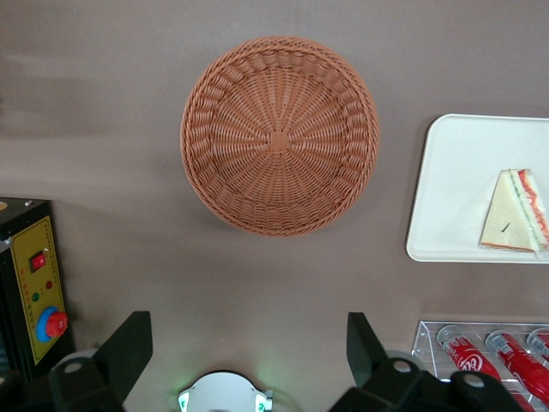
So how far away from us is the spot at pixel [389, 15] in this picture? About 48.7 cm.
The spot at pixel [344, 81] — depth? About 46.9 cm.
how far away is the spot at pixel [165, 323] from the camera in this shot About 65.7 cm.
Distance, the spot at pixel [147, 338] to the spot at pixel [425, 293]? About 62.9 cm.
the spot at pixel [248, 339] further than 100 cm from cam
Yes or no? No.
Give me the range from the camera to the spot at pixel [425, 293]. About 65.6 cm.
